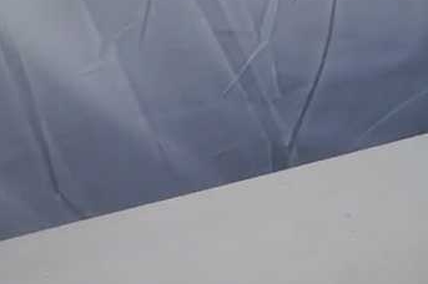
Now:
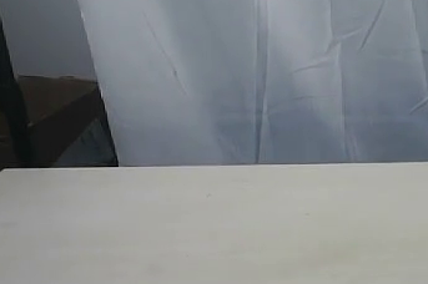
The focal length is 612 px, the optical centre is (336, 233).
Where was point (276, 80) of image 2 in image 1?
[47, 97]
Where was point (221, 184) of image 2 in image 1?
[17, 271]
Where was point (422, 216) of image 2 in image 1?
[257, 273]
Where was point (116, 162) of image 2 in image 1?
out of view
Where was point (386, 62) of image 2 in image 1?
[176, 52]
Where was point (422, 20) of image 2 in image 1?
out of view
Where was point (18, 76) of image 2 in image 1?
out of view
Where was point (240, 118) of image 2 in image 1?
[17, 149]
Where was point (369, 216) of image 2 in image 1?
out of view
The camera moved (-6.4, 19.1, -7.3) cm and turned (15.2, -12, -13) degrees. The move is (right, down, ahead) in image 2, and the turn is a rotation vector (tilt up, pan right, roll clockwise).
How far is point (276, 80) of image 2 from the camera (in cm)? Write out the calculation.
Same point in image 1: (47, 97)
Lens distortion: small
With the camera's turn undone = (47, 97) rotated by (-15.2, 12, 13) degrees = (214, 223)
Shift in y = 223 - 80 = 143 px
Pixels from centre = 223 - 233 = -10 px
Depth = (focal length · move down - pixels from centre · move ahead) / shift = (612 · 19.1 - (-10) · (-7.3)) / 143 = (11689.2 - 73) / 143 = 11616.2 / 143 = 81.2 cm
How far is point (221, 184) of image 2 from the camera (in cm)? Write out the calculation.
Same point in image 1: (17, 271)
Lens distortion: small
With the camera's turn undone = (17, 271) rotated by (-15.2, 12, 13) degrees = (139, 372)
Shift in y = 372 - 184 = 188 px
Pixels from centre = 372 - 233 = 139 px
Depth = (focal length · move down - pixels from centre · move ahead) / shift = (612 · 19.1 - 139 · (-7.3)) / 188 = (11689.2 - (-1014.7)) / 188 = 12703.9 / 188 = 67.6 cm
